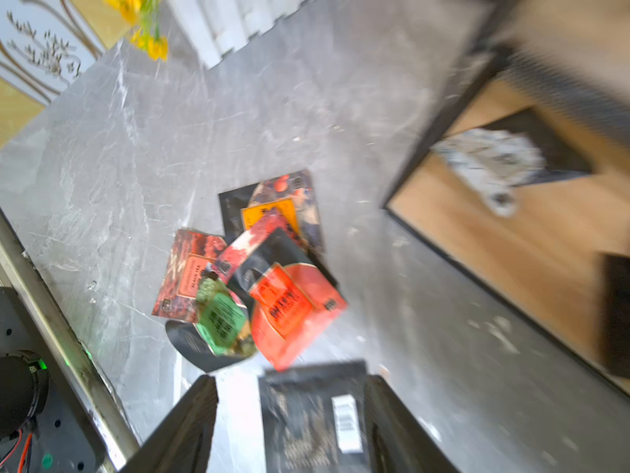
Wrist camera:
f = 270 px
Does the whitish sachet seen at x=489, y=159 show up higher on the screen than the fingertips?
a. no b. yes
b
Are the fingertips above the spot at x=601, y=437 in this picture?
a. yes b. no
a
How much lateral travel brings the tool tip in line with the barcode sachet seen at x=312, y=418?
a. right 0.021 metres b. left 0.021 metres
a
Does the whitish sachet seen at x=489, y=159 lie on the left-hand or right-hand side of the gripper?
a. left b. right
b
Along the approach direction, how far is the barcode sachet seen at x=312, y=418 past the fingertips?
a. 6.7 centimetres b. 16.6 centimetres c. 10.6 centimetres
a
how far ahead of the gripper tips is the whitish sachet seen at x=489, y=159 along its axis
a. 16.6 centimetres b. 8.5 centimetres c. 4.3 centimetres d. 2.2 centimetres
a
